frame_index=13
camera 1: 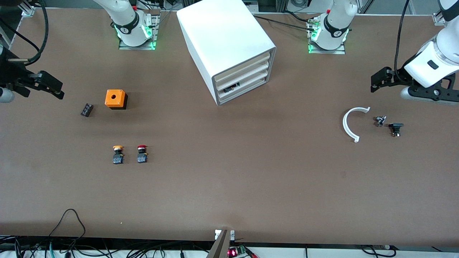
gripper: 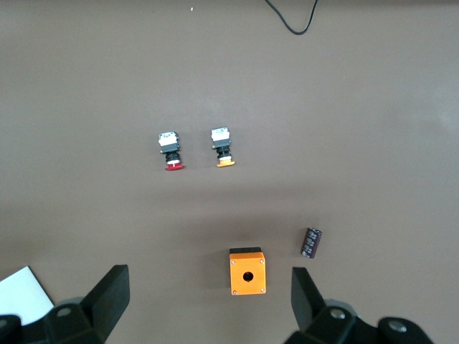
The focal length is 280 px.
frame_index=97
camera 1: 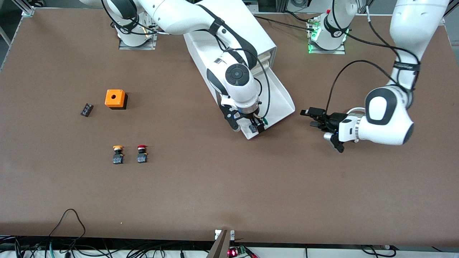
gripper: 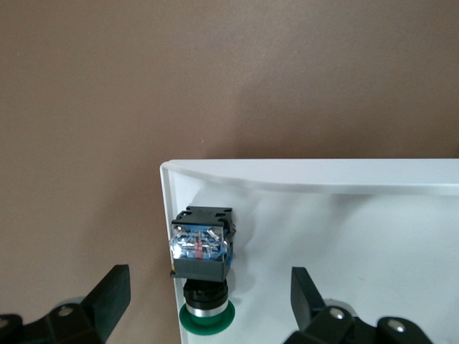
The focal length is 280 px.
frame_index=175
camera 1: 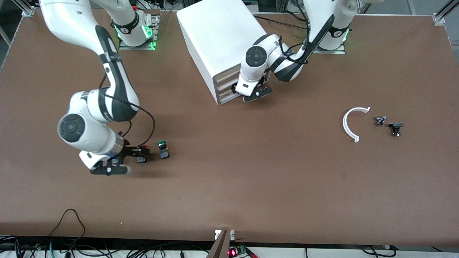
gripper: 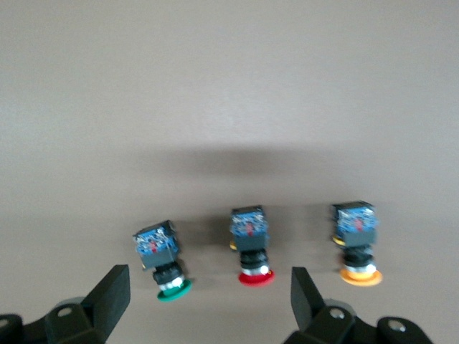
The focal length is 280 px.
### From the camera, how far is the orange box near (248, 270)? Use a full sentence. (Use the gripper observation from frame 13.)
From the lens, the orange box near (248, 270) is about 571 millimetres away.

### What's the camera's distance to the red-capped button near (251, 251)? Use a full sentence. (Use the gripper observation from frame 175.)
Looking through the camera, the red-capped button near (251, 251) is about 287 millimetres away.

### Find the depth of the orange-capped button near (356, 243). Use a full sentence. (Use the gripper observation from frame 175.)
The range from the camera to the orange-capped button near (356, 243) is 276 millimetres.

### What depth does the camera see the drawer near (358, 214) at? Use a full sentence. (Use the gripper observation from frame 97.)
The drawer near (358, 214) sits 199 millimetres from the camera.

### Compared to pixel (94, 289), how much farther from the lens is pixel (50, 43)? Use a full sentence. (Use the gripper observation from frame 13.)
Depth-wise, pixel (50, 43) exceeds pixel (94, 289) by 447 millimetres.

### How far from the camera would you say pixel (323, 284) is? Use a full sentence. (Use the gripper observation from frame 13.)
Pixel (323, 284) sits 645 millimetres from the camera.

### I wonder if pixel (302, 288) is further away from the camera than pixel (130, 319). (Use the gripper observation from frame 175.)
No.

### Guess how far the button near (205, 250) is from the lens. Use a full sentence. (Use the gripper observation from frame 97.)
The depth of the button near (205, 250) is 194 millimetres.

